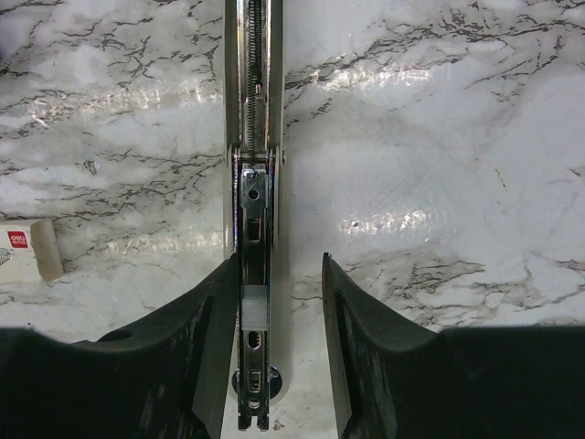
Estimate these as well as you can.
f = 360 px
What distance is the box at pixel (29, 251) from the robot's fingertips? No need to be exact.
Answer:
Looks like 5 in.
